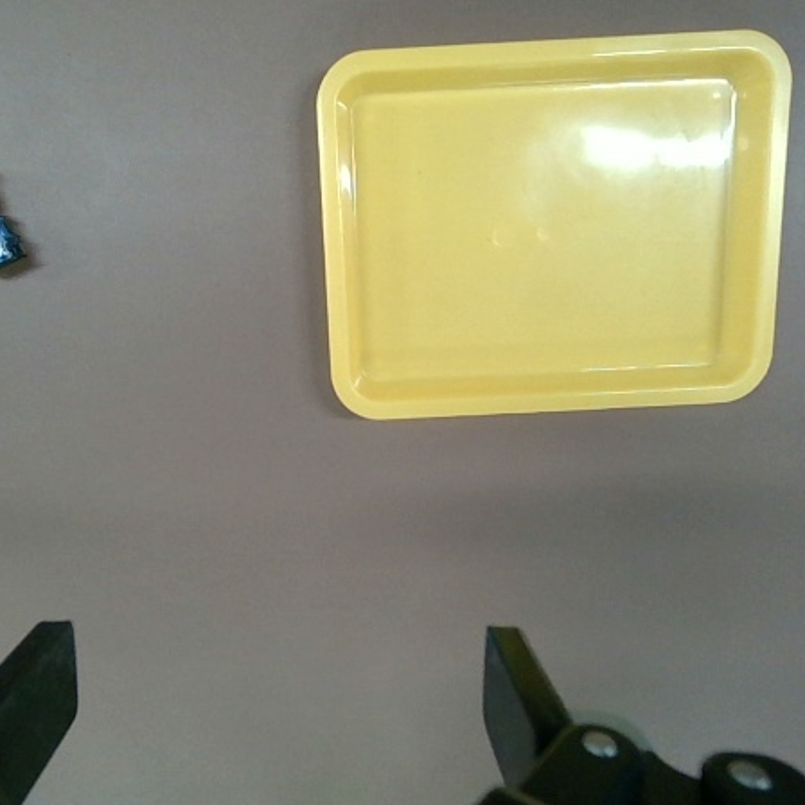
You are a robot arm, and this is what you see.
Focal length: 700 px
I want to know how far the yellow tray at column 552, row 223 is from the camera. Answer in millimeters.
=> Somewhere near 530 millimeters.
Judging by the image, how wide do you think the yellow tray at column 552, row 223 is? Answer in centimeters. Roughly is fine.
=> Somewhere near 34 centimeters.
